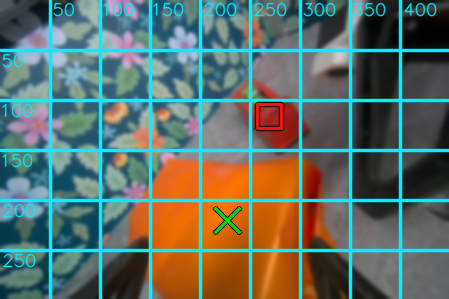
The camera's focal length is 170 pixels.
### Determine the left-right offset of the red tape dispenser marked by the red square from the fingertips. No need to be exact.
2 in right

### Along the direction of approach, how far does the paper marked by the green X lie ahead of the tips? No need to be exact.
2 in

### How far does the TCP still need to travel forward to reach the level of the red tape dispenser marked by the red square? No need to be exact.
7 in

